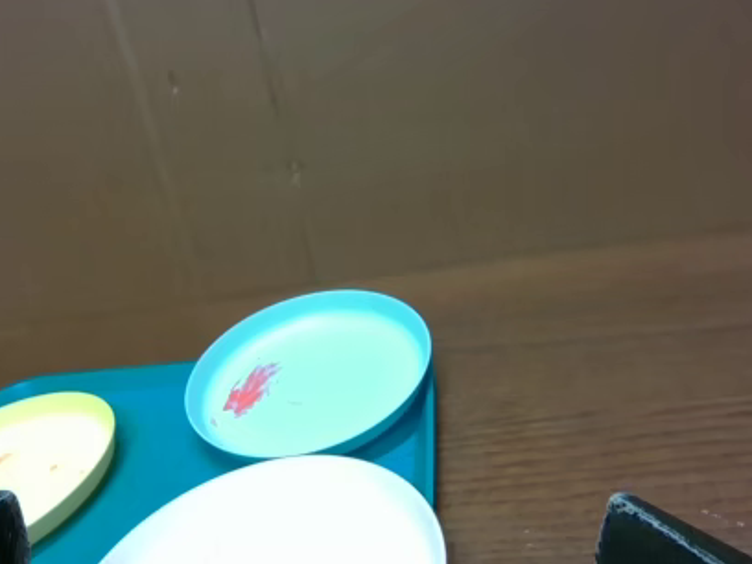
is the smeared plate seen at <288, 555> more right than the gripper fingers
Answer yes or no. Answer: no
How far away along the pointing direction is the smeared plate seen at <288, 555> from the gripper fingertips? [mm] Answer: 160
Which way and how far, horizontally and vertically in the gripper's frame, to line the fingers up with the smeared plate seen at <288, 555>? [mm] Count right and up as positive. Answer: -12, -176
